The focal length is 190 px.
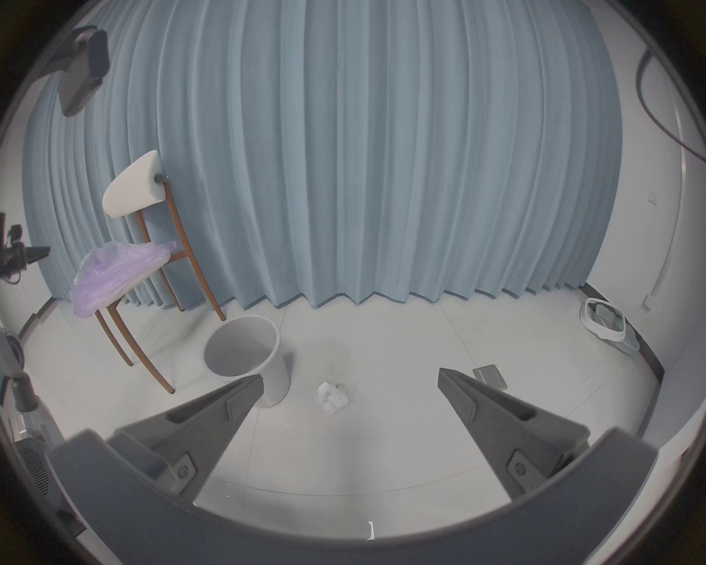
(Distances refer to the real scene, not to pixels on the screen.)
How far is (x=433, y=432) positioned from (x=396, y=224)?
0.731 m

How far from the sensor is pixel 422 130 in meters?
0.504

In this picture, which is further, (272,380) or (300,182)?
(300,182)

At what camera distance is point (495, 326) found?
0.740m

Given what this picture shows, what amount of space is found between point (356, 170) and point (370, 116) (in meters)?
0.187

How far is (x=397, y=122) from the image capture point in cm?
52.4

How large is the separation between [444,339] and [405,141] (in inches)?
29.95

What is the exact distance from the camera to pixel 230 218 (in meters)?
0.670

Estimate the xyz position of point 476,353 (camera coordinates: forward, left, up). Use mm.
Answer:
(642, -491, -278)

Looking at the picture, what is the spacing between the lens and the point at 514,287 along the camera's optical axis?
2.952 feet

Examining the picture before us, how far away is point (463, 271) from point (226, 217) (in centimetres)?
108.8

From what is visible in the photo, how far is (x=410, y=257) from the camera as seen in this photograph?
786 mm

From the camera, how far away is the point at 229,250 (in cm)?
69.7

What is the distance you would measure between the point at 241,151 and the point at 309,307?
2.319ft

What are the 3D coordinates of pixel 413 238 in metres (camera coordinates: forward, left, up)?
(0.736, -0.248, 0.178)

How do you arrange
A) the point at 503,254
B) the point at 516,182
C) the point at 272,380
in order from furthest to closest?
the point at 503,254 → the point at 516,182 → the point at 272,380

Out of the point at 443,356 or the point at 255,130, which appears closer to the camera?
the point at 255,130

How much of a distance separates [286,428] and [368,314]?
553 mm

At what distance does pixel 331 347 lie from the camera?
0.711m

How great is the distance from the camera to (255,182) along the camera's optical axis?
0.579 meters

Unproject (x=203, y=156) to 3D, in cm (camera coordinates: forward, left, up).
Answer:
(49.0, 53.2, 45.0)

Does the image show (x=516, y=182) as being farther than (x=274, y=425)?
Yes

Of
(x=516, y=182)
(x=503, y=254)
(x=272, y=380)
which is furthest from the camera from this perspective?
(x=503, y=254)
